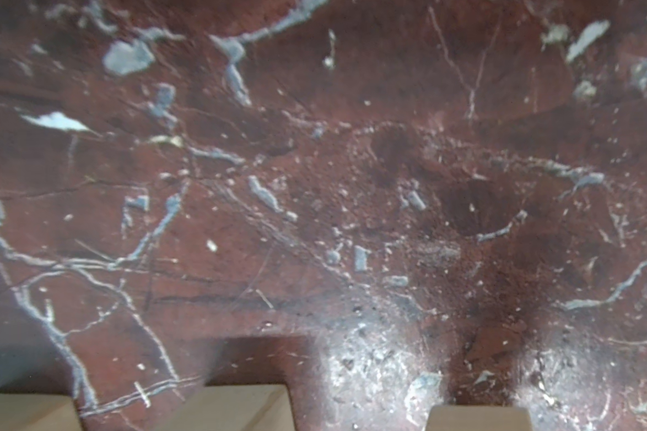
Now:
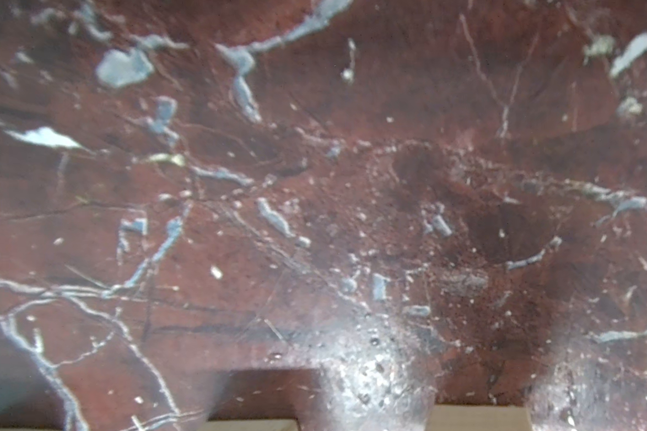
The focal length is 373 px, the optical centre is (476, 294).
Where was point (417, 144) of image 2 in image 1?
[392, 125]
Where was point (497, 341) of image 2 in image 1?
[471, 309]
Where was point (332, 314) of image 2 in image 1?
[317, 284]
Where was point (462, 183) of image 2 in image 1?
[434, 160]
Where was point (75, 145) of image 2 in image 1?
[84, 128]
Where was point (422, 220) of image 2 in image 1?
[399, 196]
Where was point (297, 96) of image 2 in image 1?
[284, 82]
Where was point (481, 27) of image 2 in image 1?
[448, 18]
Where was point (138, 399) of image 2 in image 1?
[140, 365]
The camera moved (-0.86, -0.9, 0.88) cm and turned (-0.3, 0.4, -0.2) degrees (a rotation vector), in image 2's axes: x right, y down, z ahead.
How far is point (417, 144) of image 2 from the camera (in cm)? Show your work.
In image 1: (392, 125)
Lens distortion: small, but non-square pixels can throw off triangulation
Depth: about 9.2 cm
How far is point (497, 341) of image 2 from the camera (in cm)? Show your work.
In image 1: (471, 309)
Lens distortion: small
Corrected for the turn = (471, 309) rotated by (0.3, -0.4, 0.2) degrees = (468, 307)
Parallax in y = 307 - 341 = -34 px
Pixels from centre = 307 - 294 = 13 px
Depth = (focal length * move down - pixels from centre * move ahead) / parallax = (373 * (-0.9) - 13 * 0.88) / (-34) = (-335.7 - 11.44) / (-34) = -347.14 / (-34) = 10.2 cm
